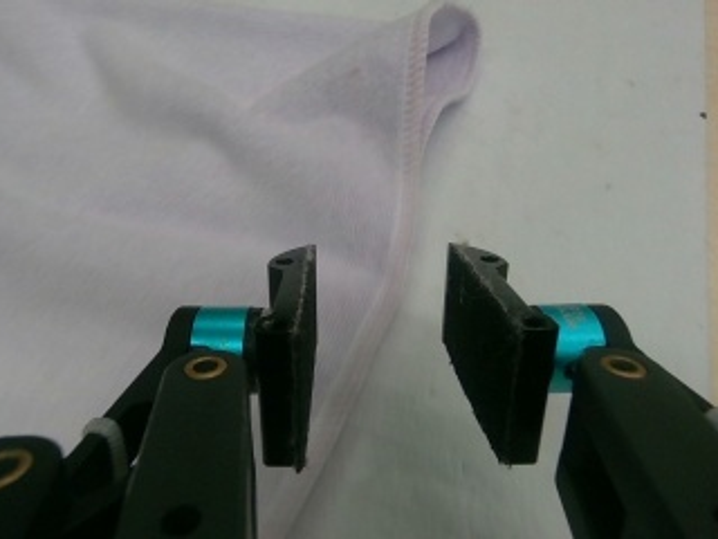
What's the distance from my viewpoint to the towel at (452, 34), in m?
0.196 meters, roughly.
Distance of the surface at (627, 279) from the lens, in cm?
Maybe 14.4 centimeters.
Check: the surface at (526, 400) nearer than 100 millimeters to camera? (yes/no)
Yes.
